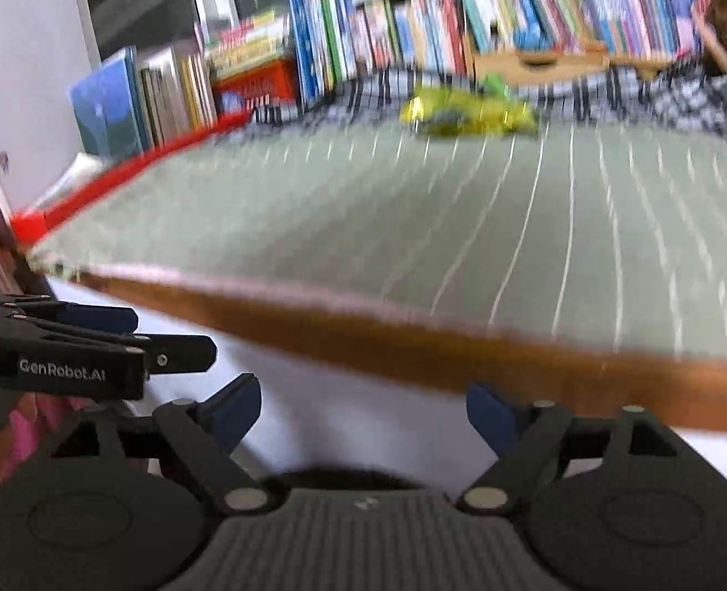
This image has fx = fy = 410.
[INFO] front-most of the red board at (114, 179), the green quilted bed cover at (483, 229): the green quilted bed cover
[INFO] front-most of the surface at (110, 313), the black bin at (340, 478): the surface at (110, 313)
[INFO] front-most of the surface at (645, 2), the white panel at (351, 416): the white panel at (351, 416)
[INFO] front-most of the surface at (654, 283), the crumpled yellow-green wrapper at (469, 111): the surface at (654, 283)
